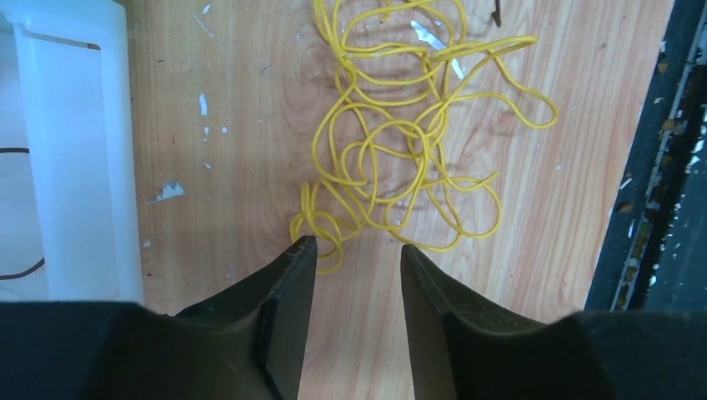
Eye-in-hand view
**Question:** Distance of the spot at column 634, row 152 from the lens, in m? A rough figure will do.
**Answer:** 0.20 m.

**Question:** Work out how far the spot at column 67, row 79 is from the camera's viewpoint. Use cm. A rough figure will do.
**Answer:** 11 cm.

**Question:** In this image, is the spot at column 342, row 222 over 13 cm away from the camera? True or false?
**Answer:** True.

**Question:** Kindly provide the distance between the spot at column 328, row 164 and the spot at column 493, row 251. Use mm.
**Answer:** 99 mm.

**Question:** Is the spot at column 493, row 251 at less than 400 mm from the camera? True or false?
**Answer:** True.

